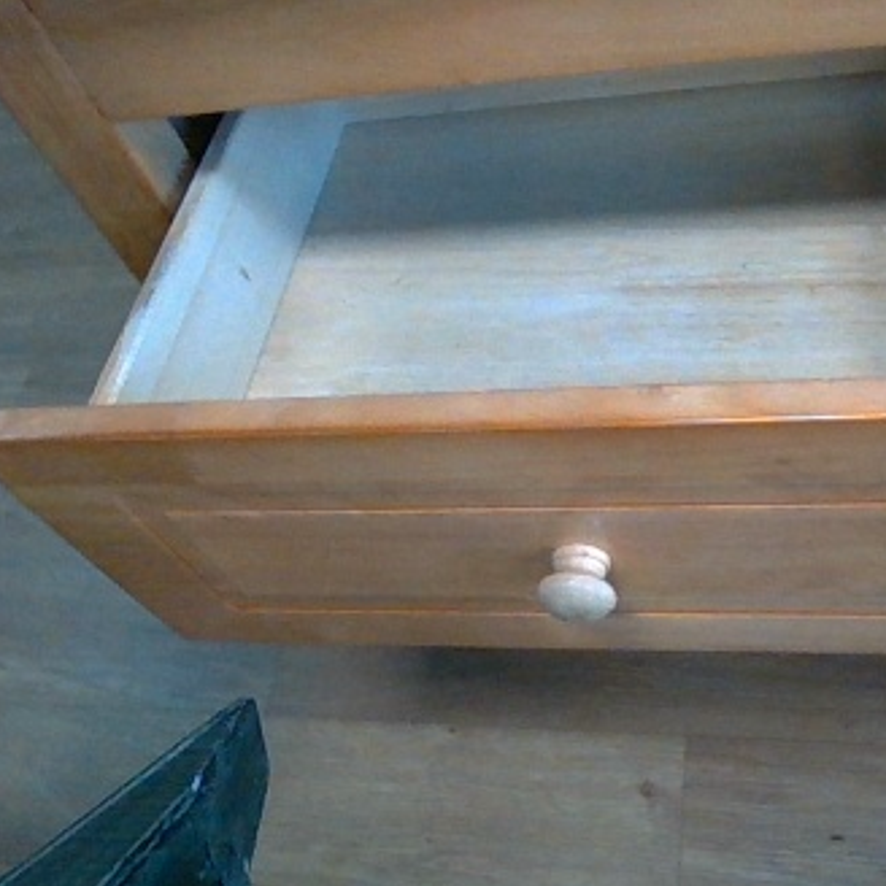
- Check whether the drawer at pixel (x=776, y=352) sits less than 13 cm away from the jaw tips. (yes/no)
- no
- State the distance between the gripper fingertips and the round wooden knob.
- 24.4 cm
